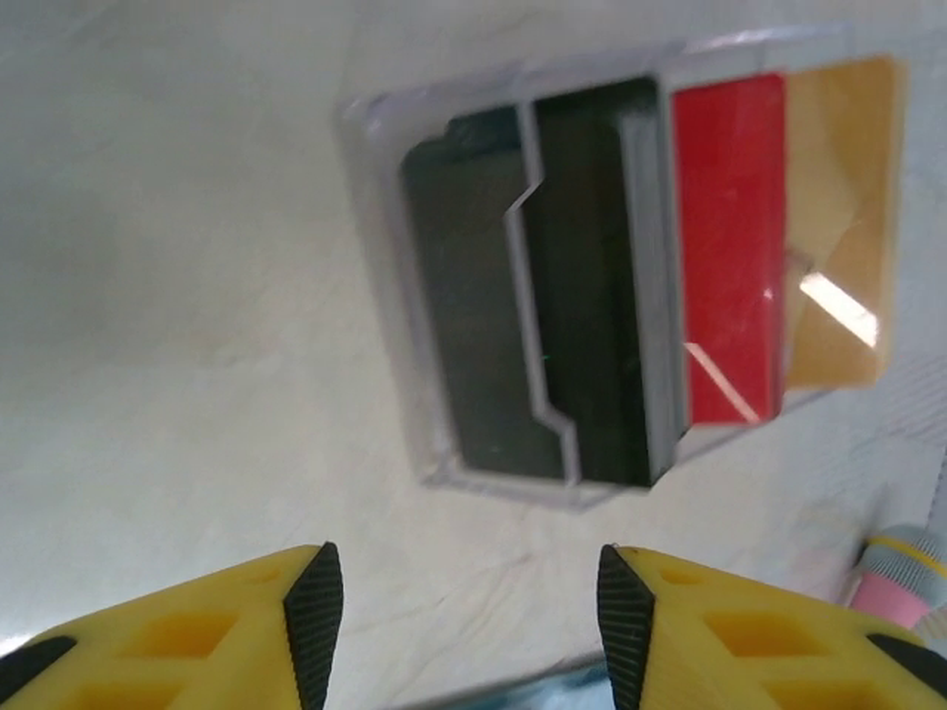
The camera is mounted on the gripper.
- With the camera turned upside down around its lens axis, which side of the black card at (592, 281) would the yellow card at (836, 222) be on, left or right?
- left
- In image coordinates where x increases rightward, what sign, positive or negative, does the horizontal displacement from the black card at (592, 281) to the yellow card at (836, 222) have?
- positive
